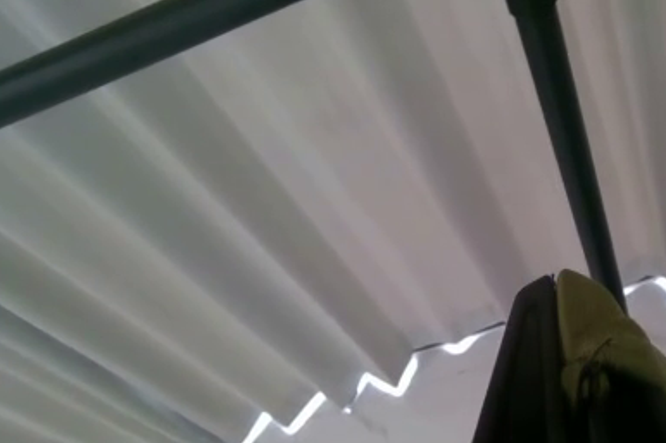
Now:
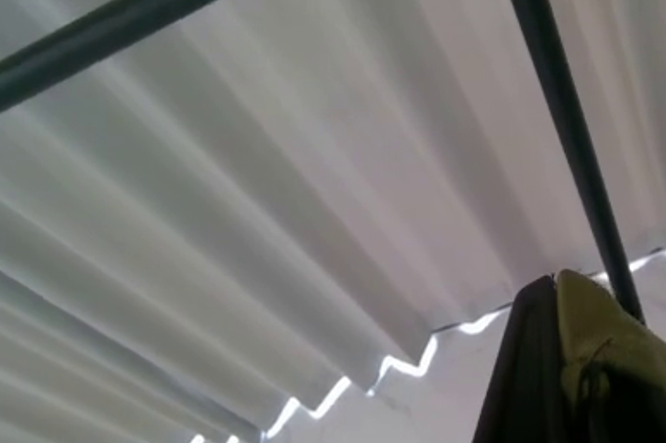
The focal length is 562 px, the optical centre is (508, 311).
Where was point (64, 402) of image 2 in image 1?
[20, 411]
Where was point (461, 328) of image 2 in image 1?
[443, 348]
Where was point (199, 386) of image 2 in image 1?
[166, 399]
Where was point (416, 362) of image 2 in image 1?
[395, 382]
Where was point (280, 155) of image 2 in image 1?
[262, 167]
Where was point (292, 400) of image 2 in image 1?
[264, 415]
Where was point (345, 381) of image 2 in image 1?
[321, 397]
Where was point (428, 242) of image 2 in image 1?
[413, 260]
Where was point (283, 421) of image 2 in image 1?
[254, 437]
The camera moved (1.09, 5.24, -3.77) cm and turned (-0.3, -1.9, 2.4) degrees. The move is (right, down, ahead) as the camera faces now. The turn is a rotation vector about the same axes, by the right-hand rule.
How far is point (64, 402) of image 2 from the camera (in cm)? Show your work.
Same point in image 1: (20, 411)
Lens distortion: too large to triangulate
Depth by eye: about 148.5 cm
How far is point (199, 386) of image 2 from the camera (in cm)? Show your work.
Same point in image 1: (166, 399)
Lens distortion: small
With the camera's turn undone = (166, 399) rotated by (0.3, 1.9, -2.4) degrees = (195, 408)
Disparity in y = 408 - 386 = 22 px
Pixels from centre = 408 - 311 = 97 px
Depth = (focal length * move down - pixels from centre * move ahead) / disparity = (562 * 5.24 - 97 * (-3.77)) / 22 = (2944.88 - (-365.69)) / 22 = 3310.57 / 22 = 150.5 cm
